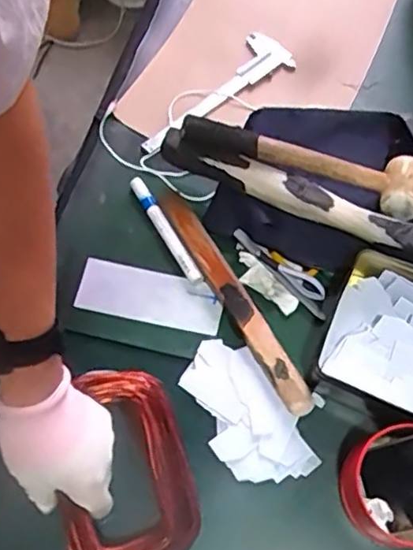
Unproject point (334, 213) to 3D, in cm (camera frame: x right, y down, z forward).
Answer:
(13.4, -6.4, 64.3)

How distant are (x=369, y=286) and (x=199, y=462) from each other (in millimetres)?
250

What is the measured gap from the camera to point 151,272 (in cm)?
67.5

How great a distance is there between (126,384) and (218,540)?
0.171 metres

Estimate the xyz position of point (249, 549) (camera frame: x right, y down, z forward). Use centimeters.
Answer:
(4.0, 25.5, 56.2)

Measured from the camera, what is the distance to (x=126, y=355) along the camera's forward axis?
633 mm

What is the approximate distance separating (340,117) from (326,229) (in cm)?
15.3

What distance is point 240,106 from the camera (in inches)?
30.18

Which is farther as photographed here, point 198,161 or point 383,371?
point 198,161

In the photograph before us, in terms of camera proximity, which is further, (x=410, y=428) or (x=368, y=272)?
(x=368, y=272)

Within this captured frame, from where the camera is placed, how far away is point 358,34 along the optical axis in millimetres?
917

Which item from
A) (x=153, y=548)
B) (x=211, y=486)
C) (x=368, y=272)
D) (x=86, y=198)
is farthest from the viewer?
(x=86, y=198)

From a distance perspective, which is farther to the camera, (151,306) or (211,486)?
(151,306)

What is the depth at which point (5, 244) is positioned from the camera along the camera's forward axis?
456mm

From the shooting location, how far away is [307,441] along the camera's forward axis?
59.7cm

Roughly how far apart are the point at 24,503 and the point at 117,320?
198mm

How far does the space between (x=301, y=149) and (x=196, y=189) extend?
0.130m

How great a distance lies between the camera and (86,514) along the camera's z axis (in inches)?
20.82

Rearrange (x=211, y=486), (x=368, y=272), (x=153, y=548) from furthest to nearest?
1. (x=368, y=272)
2. (x=211, y=486)
3. (x=153, y=548)

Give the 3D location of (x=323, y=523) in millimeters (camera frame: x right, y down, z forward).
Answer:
(110, 235, 568)

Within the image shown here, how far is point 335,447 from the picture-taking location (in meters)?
0.602

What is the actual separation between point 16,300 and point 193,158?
0.282 m

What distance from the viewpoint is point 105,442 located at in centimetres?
53.2
